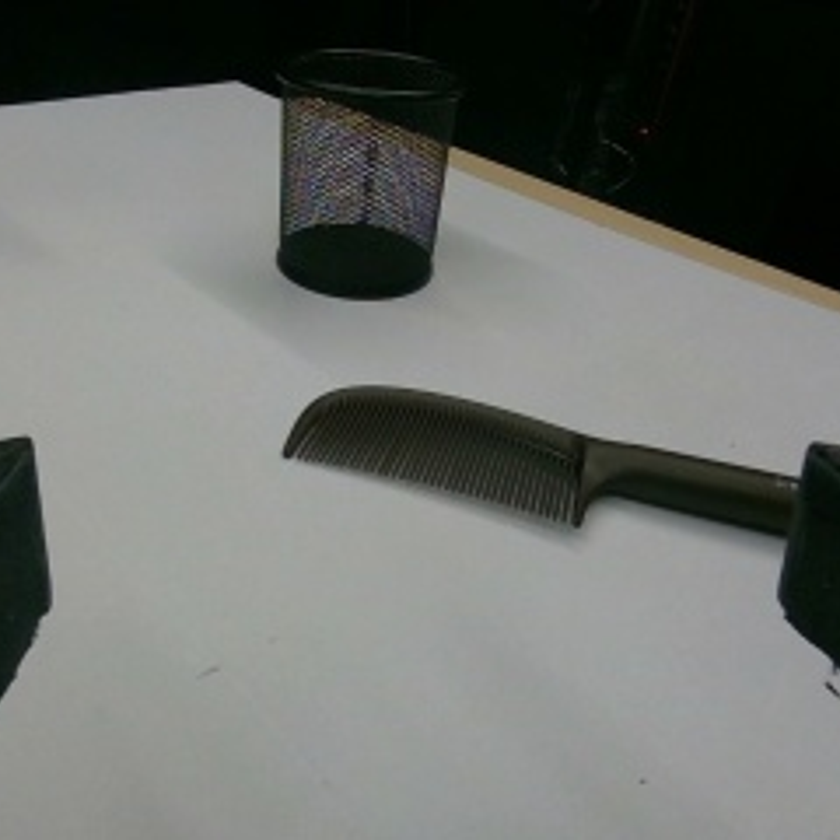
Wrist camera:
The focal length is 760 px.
> Before I do anything, I need to know how wide the cup at (362, 169) is.
Options: 7.6 centimeters | 34.9 centimeters | 16.3 centimeters
7.6 centimeters
> how long is the cup at (362, 169)
Options: 21.8 centimeters | 12.6 centimeters | 7.3 centimeters
12.6 centimeters
> Measure the comb at (502, 460) to the cup at (362, 169), straight line.
Options: 15.3 centimeters | 3.5 centimeters | 7.4 centimeters
15.3 centimeters
